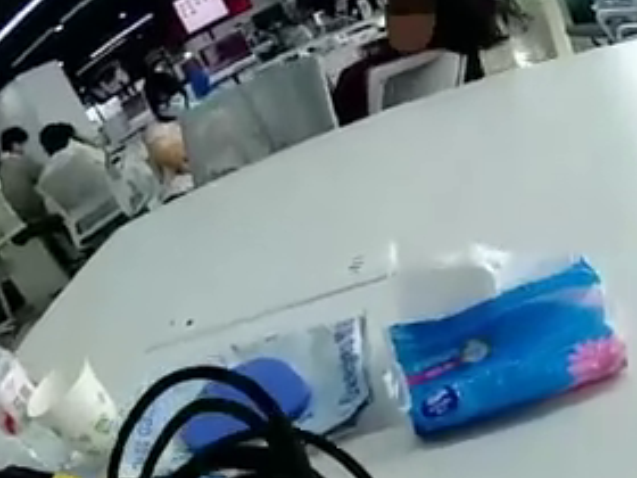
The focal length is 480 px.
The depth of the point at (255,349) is 0.42 m.
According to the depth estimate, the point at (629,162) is 0.43 m from the camera.
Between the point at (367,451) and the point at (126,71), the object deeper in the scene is the point at (126,71).
